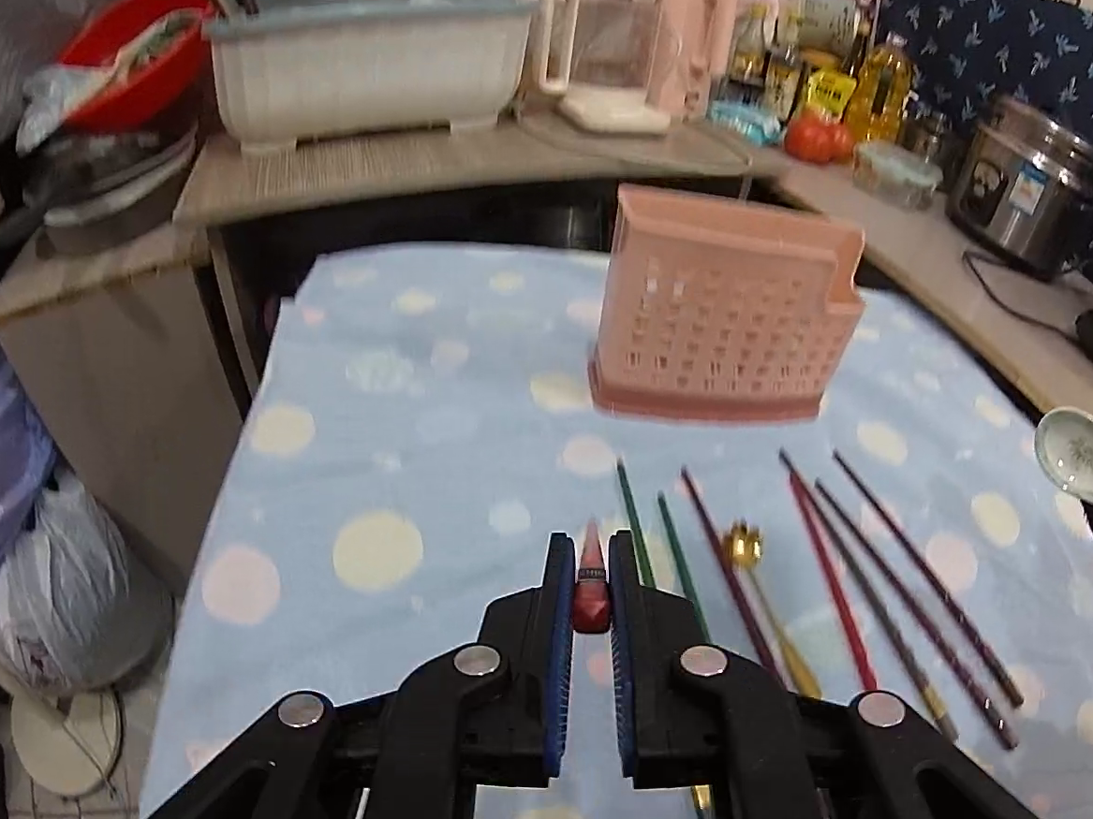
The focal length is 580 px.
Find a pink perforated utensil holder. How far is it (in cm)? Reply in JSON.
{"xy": [731, 313], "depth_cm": 36.0}
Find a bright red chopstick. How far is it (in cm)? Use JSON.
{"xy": [835, 592], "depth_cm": 31.4}
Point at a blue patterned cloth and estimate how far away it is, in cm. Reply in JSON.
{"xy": [420, 439], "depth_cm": 36.4}
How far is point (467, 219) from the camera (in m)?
0.682
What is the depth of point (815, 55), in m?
1.041
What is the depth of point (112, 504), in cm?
67.2
